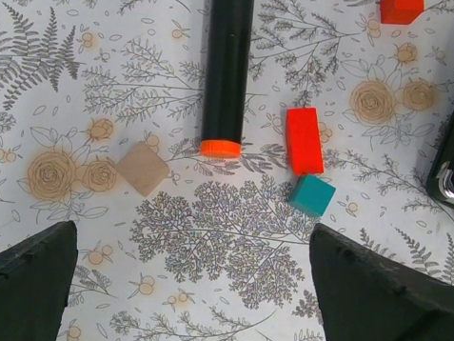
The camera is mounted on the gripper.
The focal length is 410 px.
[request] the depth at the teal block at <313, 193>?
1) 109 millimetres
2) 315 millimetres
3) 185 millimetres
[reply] 2
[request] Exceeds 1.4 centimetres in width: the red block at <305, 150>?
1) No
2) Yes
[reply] 2
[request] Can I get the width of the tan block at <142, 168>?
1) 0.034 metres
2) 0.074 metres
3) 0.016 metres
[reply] 1
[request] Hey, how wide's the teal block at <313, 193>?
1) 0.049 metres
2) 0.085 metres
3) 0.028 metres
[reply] 3
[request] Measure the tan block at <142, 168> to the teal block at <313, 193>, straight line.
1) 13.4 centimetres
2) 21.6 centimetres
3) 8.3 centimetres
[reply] 1
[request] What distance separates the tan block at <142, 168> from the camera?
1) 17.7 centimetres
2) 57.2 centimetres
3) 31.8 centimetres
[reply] 3
